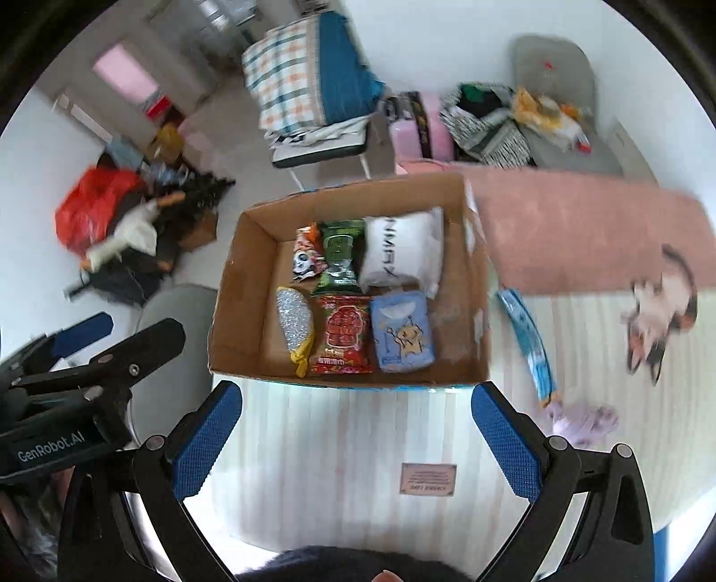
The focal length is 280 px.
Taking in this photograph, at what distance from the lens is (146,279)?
146.0cm

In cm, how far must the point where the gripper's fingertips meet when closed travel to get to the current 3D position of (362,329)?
22.7

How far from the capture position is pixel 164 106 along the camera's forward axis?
2903 millimetres

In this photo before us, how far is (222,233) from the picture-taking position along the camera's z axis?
1.620m

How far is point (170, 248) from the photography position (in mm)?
1548

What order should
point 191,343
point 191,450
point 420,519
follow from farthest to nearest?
point 191,343 → point 420,519 → point 191,450

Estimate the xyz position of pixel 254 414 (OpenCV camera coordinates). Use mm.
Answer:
(-164, 181, 404)

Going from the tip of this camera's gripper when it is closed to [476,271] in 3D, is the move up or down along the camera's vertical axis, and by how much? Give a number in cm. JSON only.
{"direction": "up", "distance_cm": 7.4}

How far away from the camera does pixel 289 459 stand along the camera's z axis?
36.6 cm

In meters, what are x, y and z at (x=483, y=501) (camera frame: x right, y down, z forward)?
(0.172, 0.265, 0.270)

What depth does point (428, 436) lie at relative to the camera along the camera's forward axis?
0.323 meters

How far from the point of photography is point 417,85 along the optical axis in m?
0.854

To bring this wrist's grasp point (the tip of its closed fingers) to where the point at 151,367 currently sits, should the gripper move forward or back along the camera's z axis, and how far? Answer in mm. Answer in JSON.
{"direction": "back", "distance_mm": 39}

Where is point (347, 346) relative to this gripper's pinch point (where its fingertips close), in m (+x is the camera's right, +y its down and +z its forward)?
(-0.011, 0.018, 0.220)

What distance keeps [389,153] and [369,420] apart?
1.461m

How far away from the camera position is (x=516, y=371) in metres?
0.313

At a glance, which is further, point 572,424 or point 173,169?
point 173,169

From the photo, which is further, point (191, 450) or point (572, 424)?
point (572, 424)

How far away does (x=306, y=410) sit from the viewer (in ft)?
1.253

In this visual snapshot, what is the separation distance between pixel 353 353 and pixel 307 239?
183 millimetres

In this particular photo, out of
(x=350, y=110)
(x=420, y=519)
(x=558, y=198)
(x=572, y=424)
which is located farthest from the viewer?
(x=350, y=110)

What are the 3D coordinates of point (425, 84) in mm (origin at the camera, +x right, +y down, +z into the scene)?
(288, -898, 844)

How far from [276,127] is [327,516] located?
4.071ft

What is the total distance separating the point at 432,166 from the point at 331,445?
3.065 ft

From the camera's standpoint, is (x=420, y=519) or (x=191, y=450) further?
(x=420, y=519)

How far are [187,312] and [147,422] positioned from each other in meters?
0.227

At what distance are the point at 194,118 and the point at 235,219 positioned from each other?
2772 millimetres
